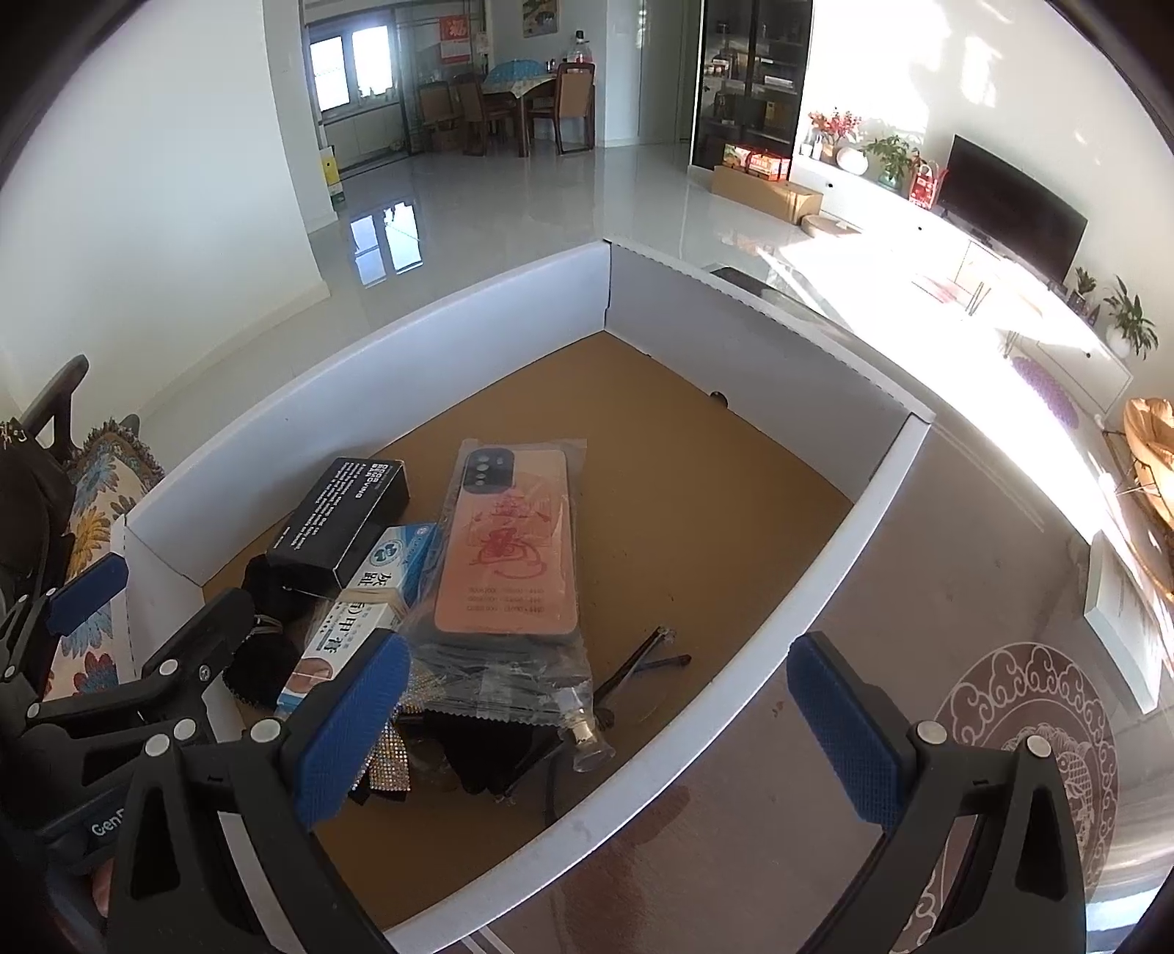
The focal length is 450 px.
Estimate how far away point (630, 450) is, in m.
0.323
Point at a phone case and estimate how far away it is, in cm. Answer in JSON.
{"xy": [507, 574], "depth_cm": 21.9}
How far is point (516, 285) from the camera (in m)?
0.314
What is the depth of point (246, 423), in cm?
22.1
